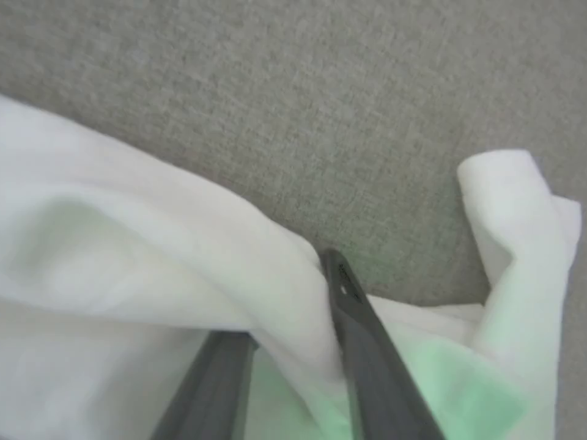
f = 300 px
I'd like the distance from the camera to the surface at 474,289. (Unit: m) Depth: 0.108m.
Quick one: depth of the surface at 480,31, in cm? Looks like 10.2cm.
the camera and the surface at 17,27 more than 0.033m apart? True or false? true
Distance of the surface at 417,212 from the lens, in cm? Estimated at 10.1cm.
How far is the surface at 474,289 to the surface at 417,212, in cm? About 3.8cm, straight-line.
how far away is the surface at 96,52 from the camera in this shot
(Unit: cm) Looks like 7.7cm.
